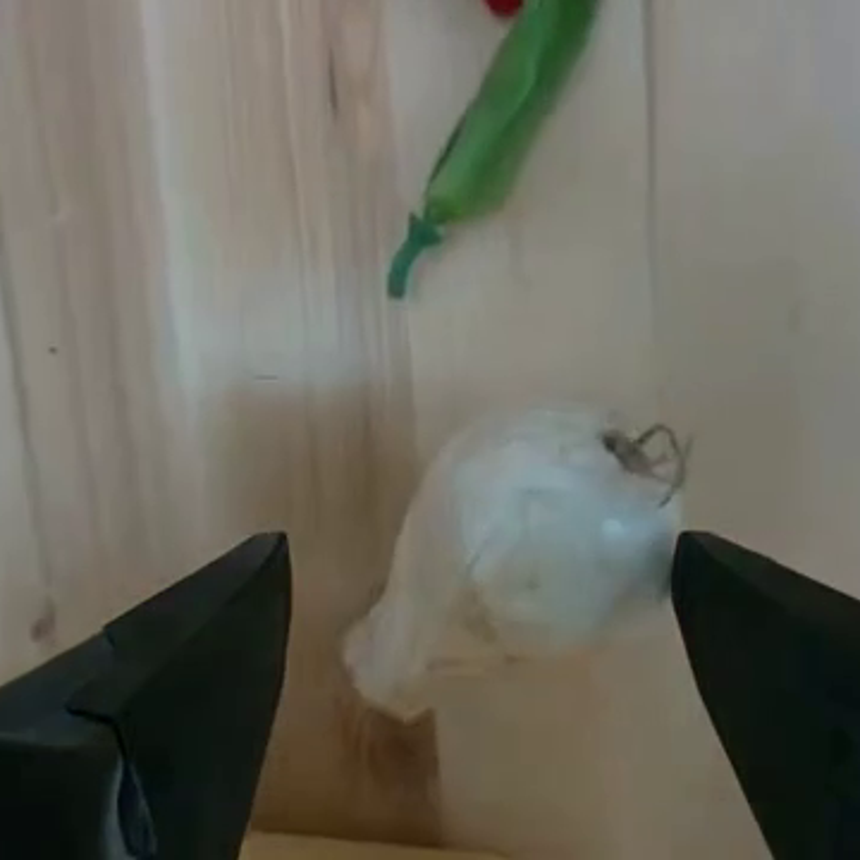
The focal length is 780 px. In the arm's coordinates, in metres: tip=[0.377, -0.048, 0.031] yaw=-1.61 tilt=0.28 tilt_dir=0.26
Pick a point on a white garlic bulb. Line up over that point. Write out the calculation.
White garlic bulb: pixel (524, 555)
Going straight down, the gripper lands at: (483, 573)
Offset right in the picture ≈ 0.005 m
Offset up in the picture ≈ 0.003 m
Picture right, in the arm's axes = (cos(yaw), sin(yaw)) = (cos(-1.61), sin(-1.61)) = (-0.039, -0.999)
Picture up, in the arm's axes = (-sin(yaw), cos(yaw)) = (0.999, -0.039)
Move = offset right × picture right + offset up × picture up = 0.005 × (-0.039, -0.999) + 0.003 × (0.999, -0.039) = (0.003, -0.005) m
New position = tip + move = (0.377, -0.048) + (0.003, -0.005) = (0.380, -0.053) m
Length of the move = √(0.003² + (-0.005)²) = 0.006 m
Lined up to begin with (within 0.02 m)? 0.006 < 0.02, so yes
